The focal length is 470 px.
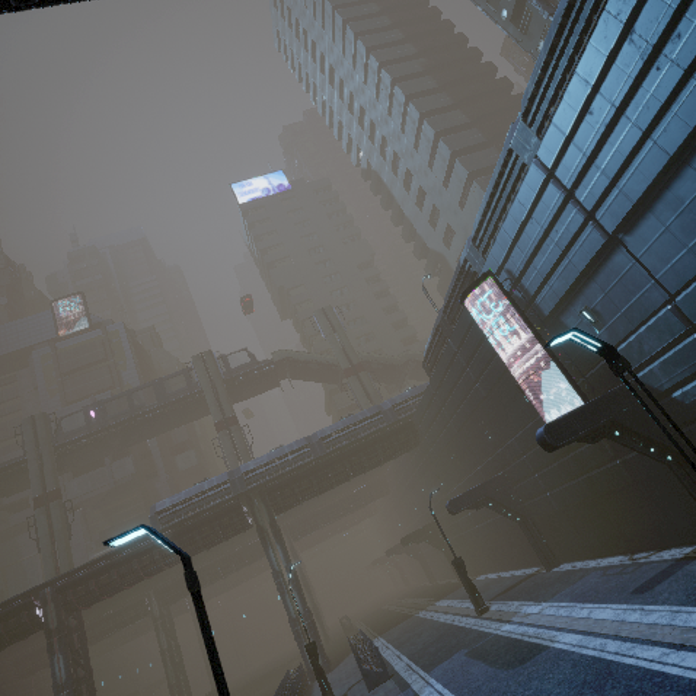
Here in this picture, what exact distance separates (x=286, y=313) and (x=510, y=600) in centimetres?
6350

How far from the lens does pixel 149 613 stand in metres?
48.1

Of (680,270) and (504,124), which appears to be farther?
(504,124)

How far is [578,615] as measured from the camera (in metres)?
14.2

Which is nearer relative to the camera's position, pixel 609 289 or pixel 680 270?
pixel 680 270

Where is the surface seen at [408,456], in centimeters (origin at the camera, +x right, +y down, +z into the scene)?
(544, 948, 4141)

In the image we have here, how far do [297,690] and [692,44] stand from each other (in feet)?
94.4

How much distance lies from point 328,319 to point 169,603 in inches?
1300

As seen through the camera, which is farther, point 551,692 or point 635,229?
point 635,229

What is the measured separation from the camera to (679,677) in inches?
318

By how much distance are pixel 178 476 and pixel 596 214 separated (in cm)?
5962

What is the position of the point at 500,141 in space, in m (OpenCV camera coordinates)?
(15.24, -20.60, 45.14)

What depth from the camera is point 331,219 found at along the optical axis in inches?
3105

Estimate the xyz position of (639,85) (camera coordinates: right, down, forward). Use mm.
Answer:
(6929, -6238, 10565)

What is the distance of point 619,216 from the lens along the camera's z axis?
40.1 ft

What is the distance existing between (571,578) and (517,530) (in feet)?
24.9

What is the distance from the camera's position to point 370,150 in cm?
5835

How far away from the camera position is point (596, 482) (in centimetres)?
1767

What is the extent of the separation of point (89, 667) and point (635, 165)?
39874mm

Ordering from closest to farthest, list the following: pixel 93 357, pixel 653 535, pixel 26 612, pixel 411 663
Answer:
1. pixel 653 535
2. pixel 411 663
3. pixel 26 612
4. pixel 93 357

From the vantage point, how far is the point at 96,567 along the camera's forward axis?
1220 inches

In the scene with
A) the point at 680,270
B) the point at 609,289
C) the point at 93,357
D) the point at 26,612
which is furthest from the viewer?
the point at 93,357

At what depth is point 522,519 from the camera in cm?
2378
